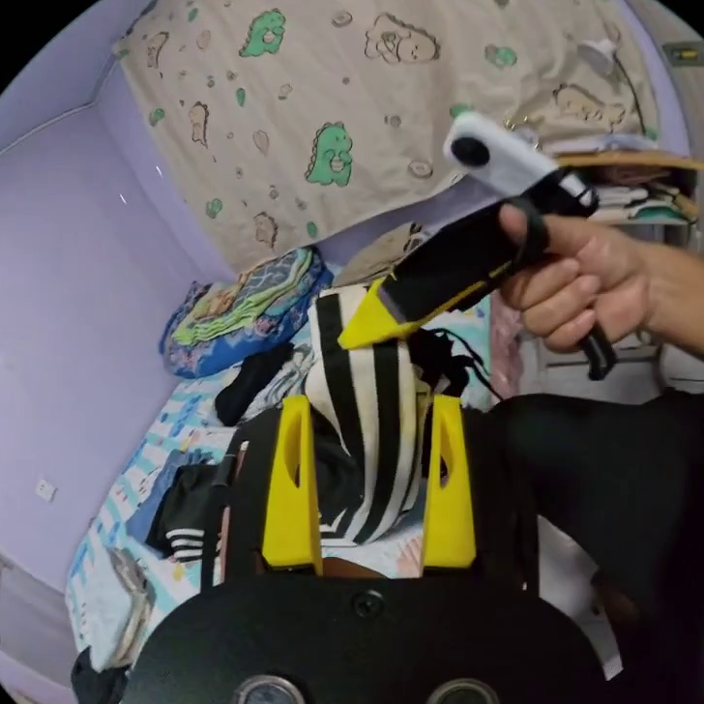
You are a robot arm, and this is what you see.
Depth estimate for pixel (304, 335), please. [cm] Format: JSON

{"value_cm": 119.2}

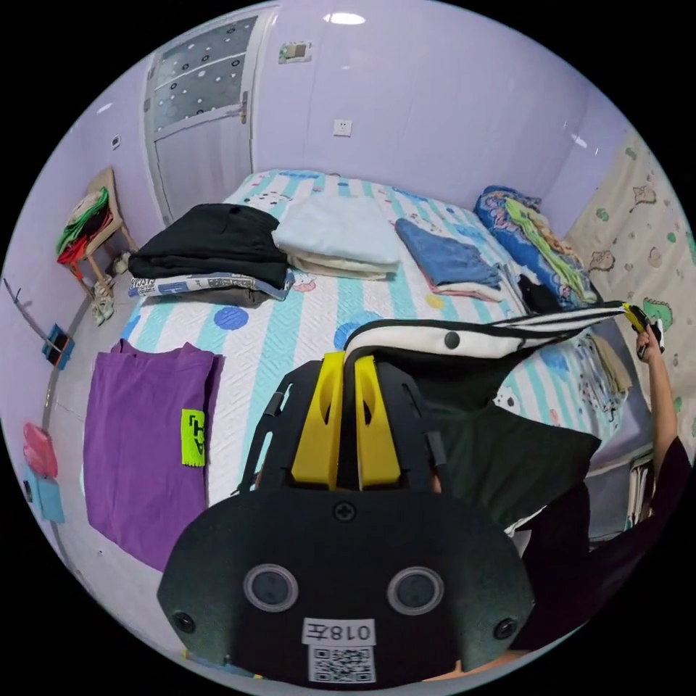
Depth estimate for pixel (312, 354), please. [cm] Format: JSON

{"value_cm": 41.5}

